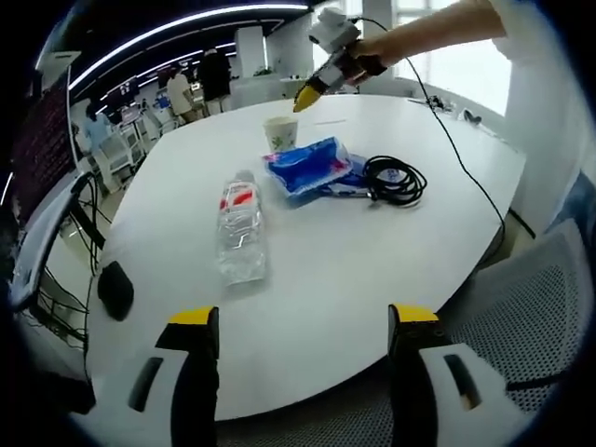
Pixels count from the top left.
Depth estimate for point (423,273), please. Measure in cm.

19.3cm.

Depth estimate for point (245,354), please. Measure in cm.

14.5cm.

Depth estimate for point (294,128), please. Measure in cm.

35.6cm.

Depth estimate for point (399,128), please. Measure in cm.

56.0cm.

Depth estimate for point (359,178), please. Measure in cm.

31.0cm.

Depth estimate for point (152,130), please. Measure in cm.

234.2cm.

